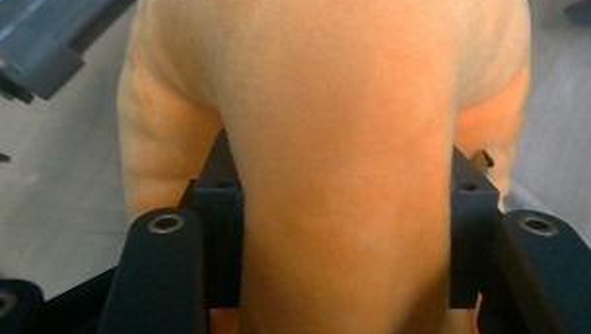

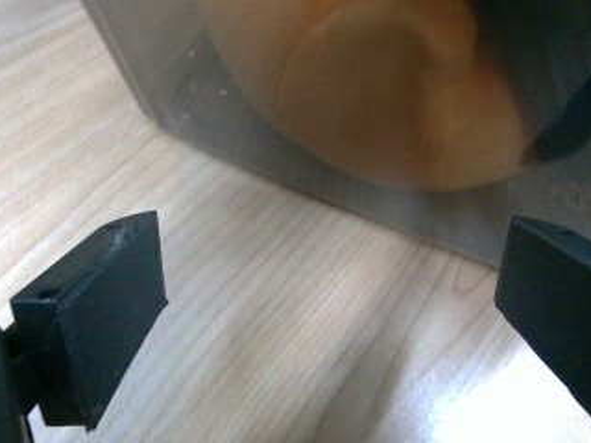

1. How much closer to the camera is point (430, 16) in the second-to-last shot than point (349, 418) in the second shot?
4.8 cm
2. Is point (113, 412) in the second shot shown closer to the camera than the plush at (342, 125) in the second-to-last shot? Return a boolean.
False
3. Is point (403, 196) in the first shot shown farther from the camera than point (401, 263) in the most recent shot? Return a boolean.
False
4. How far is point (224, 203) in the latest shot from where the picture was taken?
Roughly 15.0 cm
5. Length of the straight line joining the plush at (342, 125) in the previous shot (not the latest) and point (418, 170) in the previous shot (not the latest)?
Roughly 1.5 cm
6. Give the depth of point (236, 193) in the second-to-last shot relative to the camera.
Roughly 8.0 cm
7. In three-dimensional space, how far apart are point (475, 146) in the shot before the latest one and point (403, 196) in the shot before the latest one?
Roughly 4.9 cm
